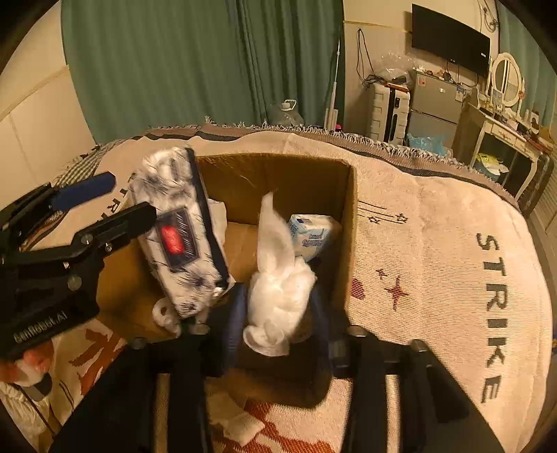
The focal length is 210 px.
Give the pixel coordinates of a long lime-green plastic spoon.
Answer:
I don't see any long lime-green plastic spoon in this image.
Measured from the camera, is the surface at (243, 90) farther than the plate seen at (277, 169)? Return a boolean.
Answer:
I don't see a plate.
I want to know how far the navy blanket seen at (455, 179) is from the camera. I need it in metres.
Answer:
The camera can't see the navy blanket from here.
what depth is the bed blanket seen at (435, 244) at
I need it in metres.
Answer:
0.223 m
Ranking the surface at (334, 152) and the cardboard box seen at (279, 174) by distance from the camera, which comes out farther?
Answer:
the surface at (334, 152)
